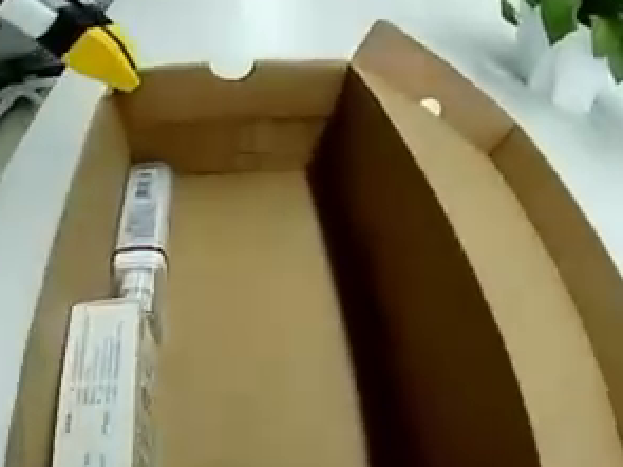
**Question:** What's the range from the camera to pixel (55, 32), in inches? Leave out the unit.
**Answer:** 8.2

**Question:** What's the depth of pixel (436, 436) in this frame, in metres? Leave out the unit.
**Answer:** 0.164

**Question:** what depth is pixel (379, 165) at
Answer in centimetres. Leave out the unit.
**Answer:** 24.0

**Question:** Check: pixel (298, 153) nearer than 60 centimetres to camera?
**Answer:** yes

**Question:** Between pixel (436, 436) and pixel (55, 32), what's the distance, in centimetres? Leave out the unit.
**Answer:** 28.1

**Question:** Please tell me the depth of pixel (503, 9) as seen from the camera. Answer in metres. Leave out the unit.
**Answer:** 0.620

